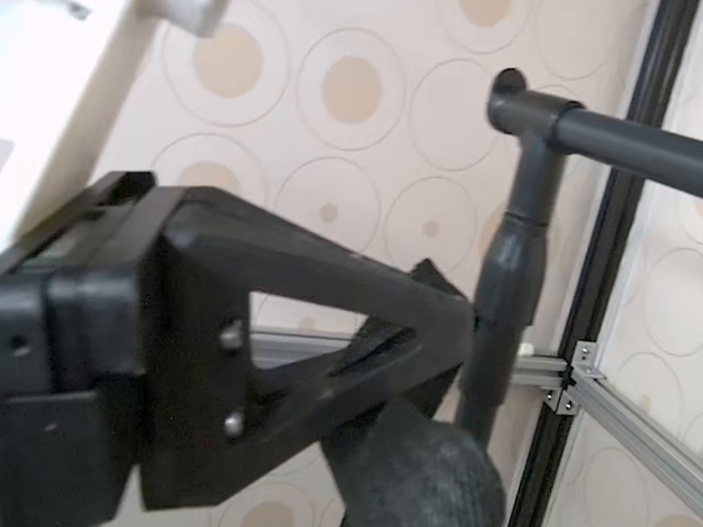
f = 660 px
the surface at (149, 445) depth from viewpoint = 6.3 in.
depth at the surface at (671, 174) = 8.9 in.
straight-line distance the surface at (100, 221) to the surface at (235, 165) = 18.1 in.
sensor-to-surface at (393, 71) distance = 24.2 in.
distance between the surface at (393, 71) and the surface at (149, 445) = 20.0 in.
farther object (the surface at (263, 19) | the surface at (100, 221)) = The surface at (263, 19).
range to the surface at (235, 165) = 23.8 in.
